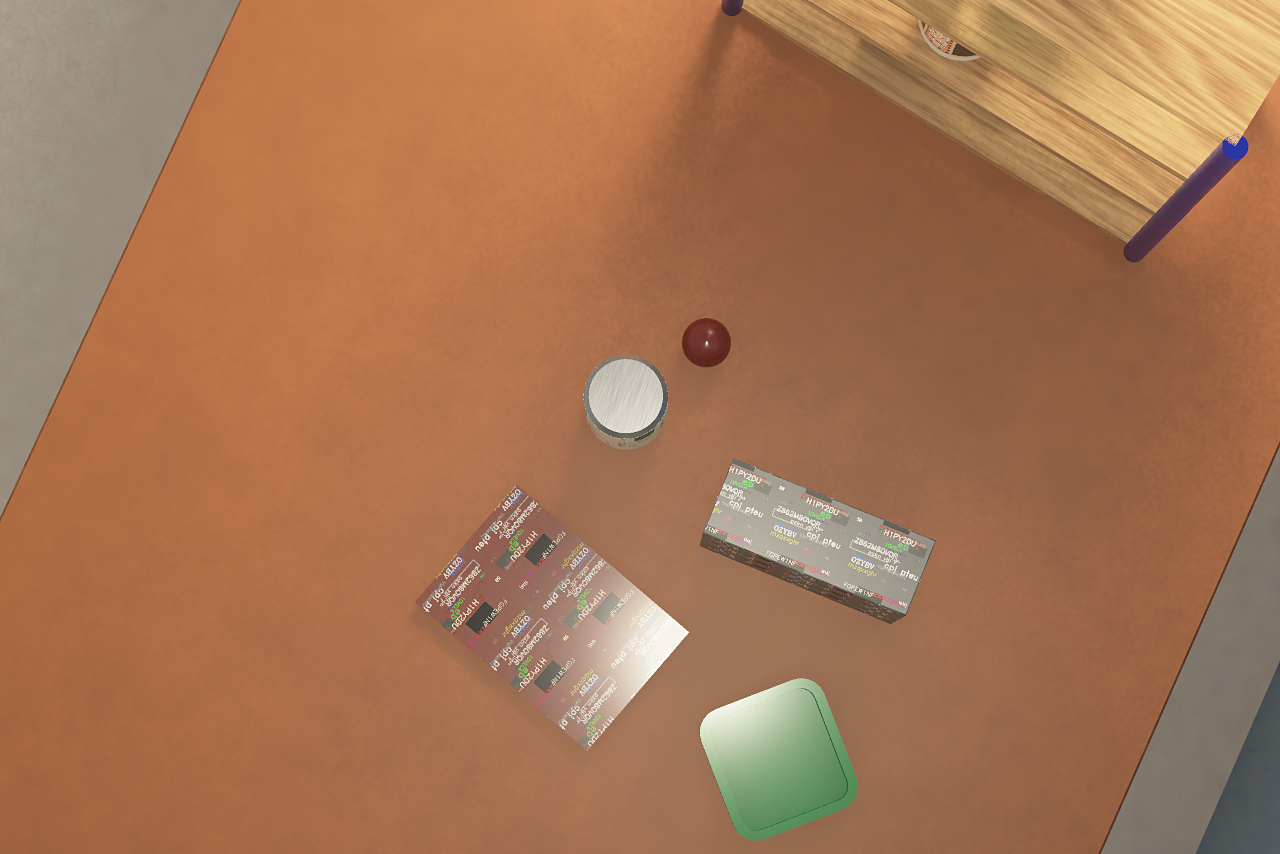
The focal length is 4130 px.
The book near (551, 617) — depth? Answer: 3.32 m
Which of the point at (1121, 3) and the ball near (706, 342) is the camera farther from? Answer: The ball near (706, 342)
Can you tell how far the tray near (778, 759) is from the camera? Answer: 3.31 m
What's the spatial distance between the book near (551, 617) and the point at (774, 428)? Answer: 0.24 m
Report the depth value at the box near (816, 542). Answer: 3.13 m
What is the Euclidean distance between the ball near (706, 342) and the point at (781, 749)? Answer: 0.33 m
